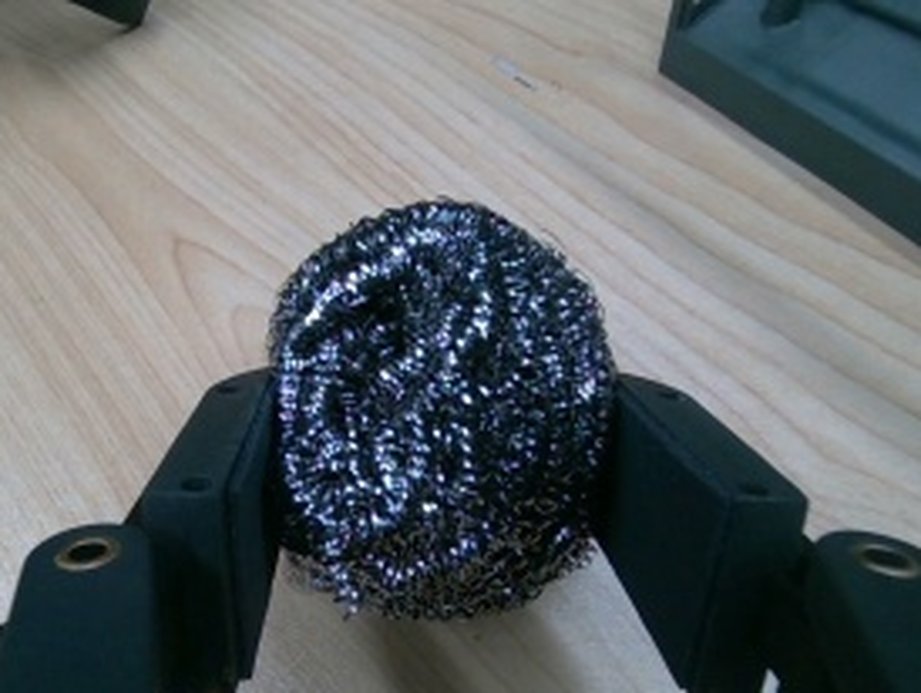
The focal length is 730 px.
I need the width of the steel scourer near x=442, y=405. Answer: 4 centimetres
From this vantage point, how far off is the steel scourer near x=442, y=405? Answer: 9 centimetres
